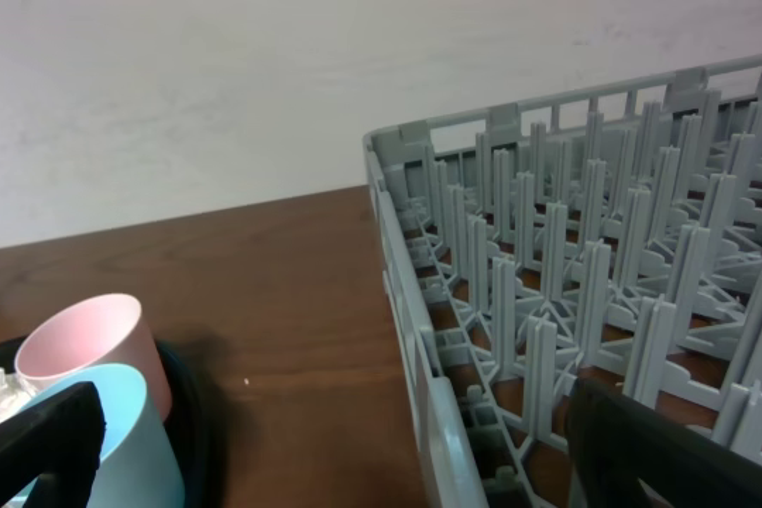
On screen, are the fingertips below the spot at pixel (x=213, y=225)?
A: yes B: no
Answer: A: yes
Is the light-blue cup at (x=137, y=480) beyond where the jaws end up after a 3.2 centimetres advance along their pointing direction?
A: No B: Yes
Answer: B: Yes
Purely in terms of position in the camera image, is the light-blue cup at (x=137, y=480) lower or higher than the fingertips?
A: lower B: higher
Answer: A: lower
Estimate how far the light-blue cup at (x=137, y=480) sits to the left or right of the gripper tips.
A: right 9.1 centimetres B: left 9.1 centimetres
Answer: B: left 9.1 centimetres
